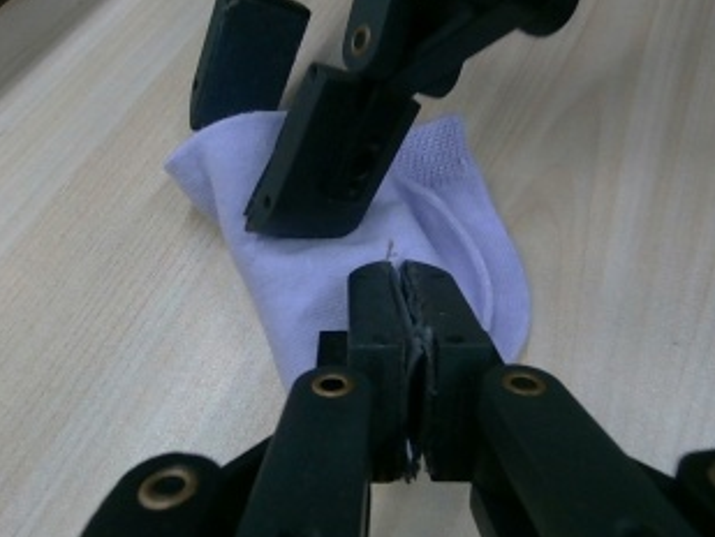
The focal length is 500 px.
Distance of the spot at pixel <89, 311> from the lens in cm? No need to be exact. 13 centimeters
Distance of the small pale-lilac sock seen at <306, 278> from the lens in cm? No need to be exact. 10 centimeters
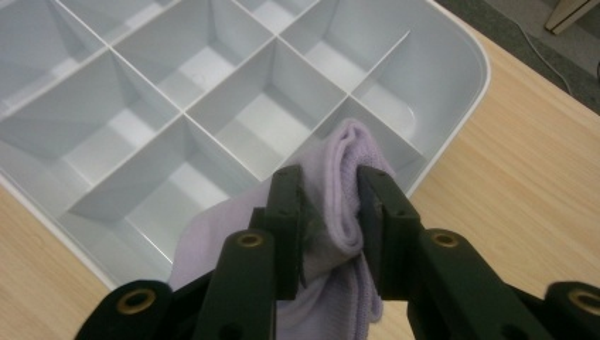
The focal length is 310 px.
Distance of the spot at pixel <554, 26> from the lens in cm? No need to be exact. 142 centimeters
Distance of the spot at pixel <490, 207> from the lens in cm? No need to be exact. 25 centimeters
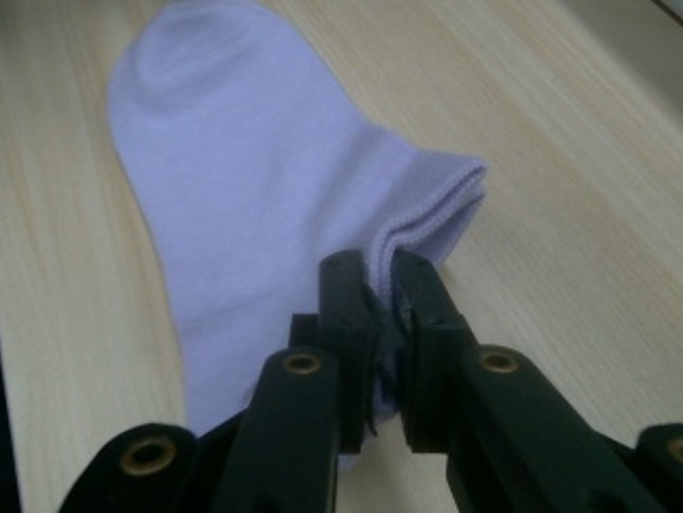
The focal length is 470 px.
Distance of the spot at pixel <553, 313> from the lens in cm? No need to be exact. 14 centimeters
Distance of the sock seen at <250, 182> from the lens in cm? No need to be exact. 16 centimeters
